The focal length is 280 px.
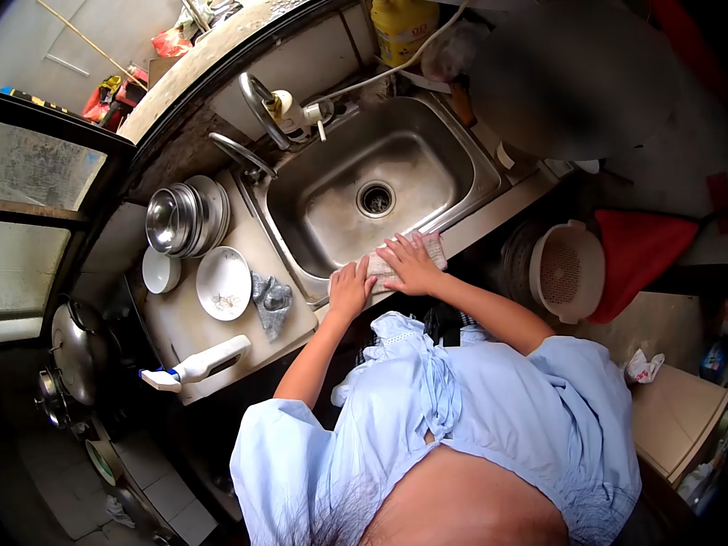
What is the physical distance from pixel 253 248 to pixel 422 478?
0.566 metres

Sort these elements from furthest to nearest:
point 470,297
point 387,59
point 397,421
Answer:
1. point 387,59
2. point 470,297
3. point 397,421

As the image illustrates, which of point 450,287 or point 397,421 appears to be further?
point 450,287

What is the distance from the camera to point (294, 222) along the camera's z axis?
0.786 meters

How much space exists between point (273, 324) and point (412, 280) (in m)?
0.302

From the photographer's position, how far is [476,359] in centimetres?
26.2

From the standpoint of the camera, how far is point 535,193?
0.521 m

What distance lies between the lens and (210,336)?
632 millimetres

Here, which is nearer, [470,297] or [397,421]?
[397,421]

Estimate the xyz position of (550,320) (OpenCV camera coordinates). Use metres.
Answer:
(0.482, 0.122, 0.596)

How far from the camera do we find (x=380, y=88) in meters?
0.514

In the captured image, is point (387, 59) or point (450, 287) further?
point (387, 59)

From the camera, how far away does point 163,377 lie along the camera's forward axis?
36.6 centimetres

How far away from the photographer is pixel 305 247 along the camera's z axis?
2.550 ft

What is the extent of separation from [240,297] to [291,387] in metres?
0.292

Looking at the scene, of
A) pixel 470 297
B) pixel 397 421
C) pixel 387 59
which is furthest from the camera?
pixel 387 59

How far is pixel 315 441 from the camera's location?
0.774 ft

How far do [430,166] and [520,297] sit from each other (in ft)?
1.390

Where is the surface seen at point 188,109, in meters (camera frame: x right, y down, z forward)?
(-0.347, -0.332, 0.410)

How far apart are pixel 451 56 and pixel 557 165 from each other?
1.016 ft

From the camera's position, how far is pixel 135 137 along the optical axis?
0.438 metres

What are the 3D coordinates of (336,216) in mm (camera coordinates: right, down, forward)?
(-78, -161, 783)

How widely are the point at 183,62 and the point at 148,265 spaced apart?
566 millimetres
